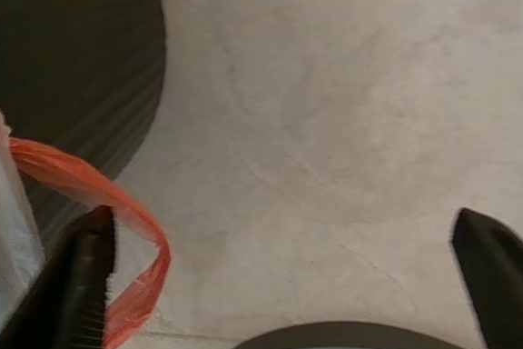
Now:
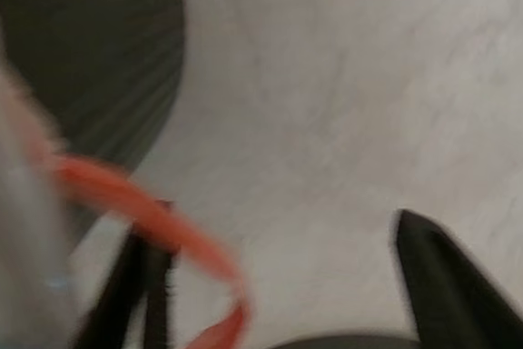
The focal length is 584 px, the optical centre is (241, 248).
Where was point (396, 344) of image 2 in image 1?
[377, 334]
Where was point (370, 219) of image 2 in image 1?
[341, 215]
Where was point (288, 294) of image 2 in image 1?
[268, 286]
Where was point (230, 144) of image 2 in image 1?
[210, 146]
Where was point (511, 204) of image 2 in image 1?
[472, 200]
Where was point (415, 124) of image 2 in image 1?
[379, 125]
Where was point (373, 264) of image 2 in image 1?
[346, 256]
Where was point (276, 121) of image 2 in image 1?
[251, 124]
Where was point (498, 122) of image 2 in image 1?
[456, 122]
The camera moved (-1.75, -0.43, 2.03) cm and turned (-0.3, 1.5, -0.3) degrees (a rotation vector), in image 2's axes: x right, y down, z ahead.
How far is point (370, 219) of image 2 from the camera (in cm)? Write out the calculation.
Same point in image 1: (341, 215)
Lens distortion: small
With the camera's turn undone = (341, 215) rotated by (0.3, -1.5, 0.3) degrees = (326, 213)
Disparity in x = 326 − 370 = -44 px
Pixels from centre = 326 − 241 = 85 px
Depth = (focal length × move right − pixels from centre × move ahead) ÷ disparity = (584 × (-1.75) − 85 × 2.03) ÷ (-44) = (-1022 − 172.55) ÷ (-44) = -1194.55 ÷ (-44) = 27.1 cm
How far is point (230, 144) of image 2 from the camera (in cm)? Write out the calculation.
Same point in image 1: (210, 146)
Lens distortion: small
With the camera's turn undone = (210, 146) rotated by (0.3, -1.5, 0.3) degrees = (195, 142)
Disparity in x = 195 − 230 = -35 px
Pixels from centre = 195 − 241 = -46 px
Depth = (focal length × move right − pixels from centre × move ahead) ÷ disparity = (584 × (-1.75) − (-46) × 2.03) ÷ (-35) = (-1022 − (-93.38)) ÷ (-35) = -928.62 ÷ (-35) = 26.5 cm
